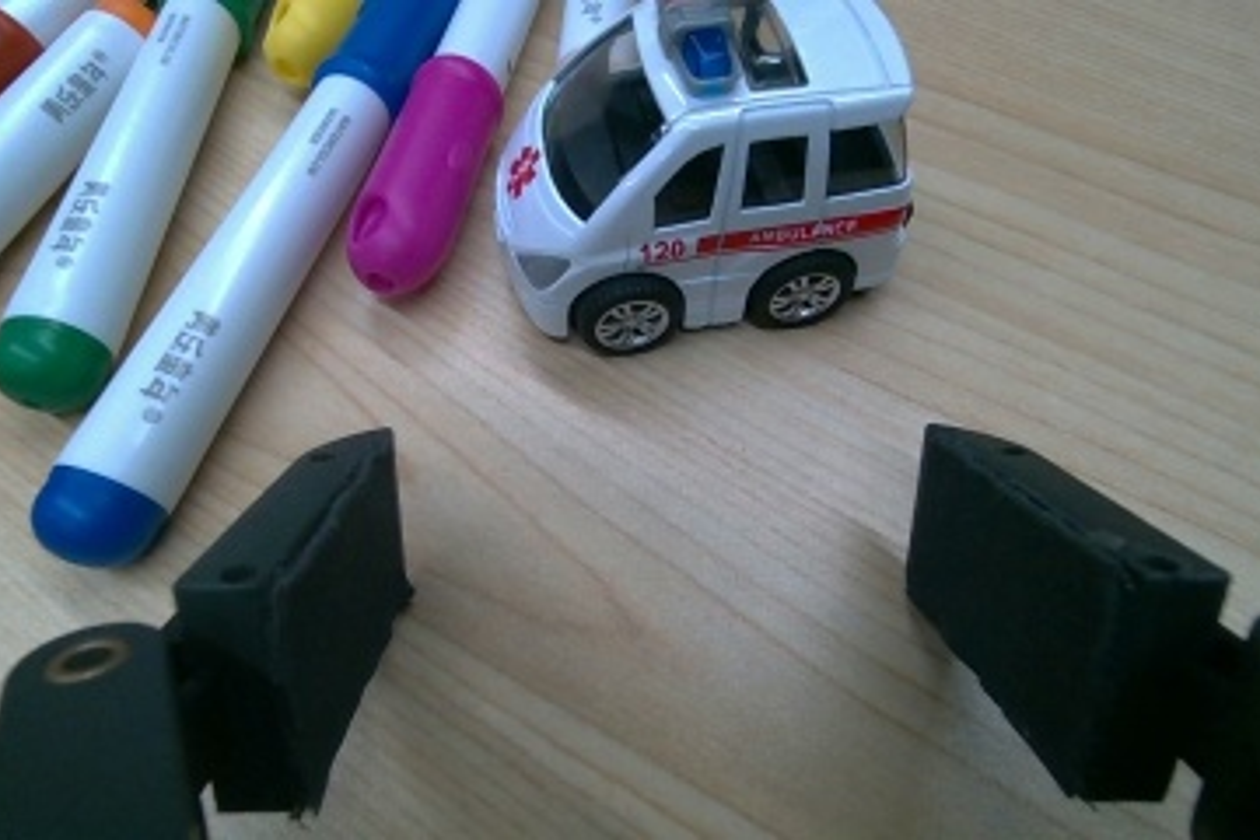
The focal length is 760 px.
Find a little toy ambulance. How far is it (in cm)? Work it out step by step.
Location: (705, 204)
Opposite edges: (498, 176), (908, 176)
Size in pixels = 908 − 498 = 410 px
Physical size ≈ 6.0 cm
Distance from the camera = focal length × physical size ÷ size in pixels = 760 × 6.0 ÷ 410 = 11.1 cm
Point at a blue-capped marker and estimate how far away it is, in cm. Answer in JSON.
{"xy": [145, 435], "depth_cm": 10.1}
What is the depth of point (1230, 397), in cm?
12.0
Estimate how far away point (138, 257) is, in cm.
12.1
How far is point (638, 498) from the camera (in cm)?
11.1
